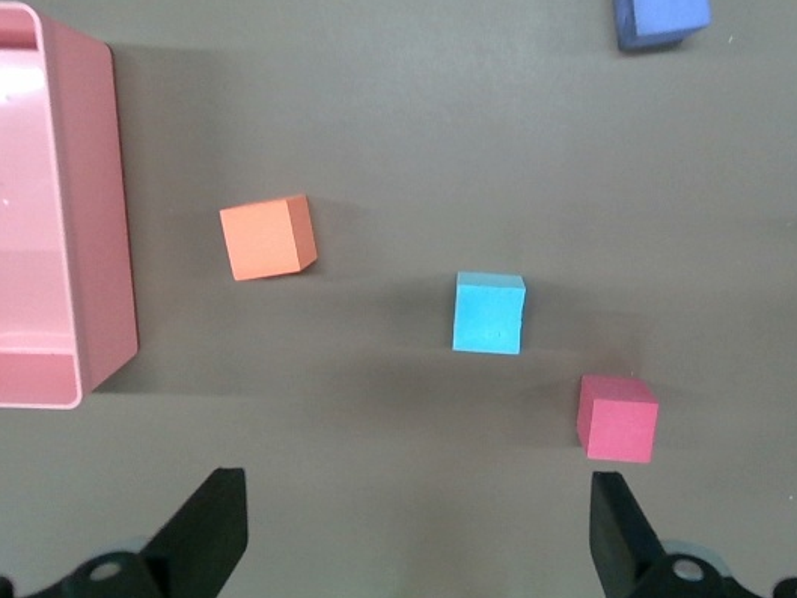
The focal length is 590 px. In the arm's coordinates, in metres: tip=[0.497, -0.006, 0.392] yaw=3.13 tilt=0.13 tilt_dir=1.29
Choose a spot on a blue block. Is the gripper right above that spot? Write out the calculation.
Blue block: pixel (488, 317)
Where the gripper would land: (462, 237)
Offset right in the picture ≈ 0.024 m
Offset up in the picture ≈ -0.059 m
Picture right, in the arm's axes = (cos(yaw), sin(yaw)) = (cos(3.13), sin(3.13)) = (-1.000, 0.012)
Picture up, in the arm's axes = (-sin(yaw), cos(yaw)) = (-0.012, -1.000)
Move = offset right × picture right + offset up × picture up = 0.024 × (-1.000, 0.012) + (-0.059) × (-0.012, -1.000) = (-0.023, 0.059) m
Target = tip + move = (0.497, -0.006) + (-0.023, 0.059) = (0.474, 0.053) m
Length of the move = √((-0.023)² + 0.059²) = 0.063 m
Lined up (within 0.02 m)? 0.063 ≥ 0.02, so no
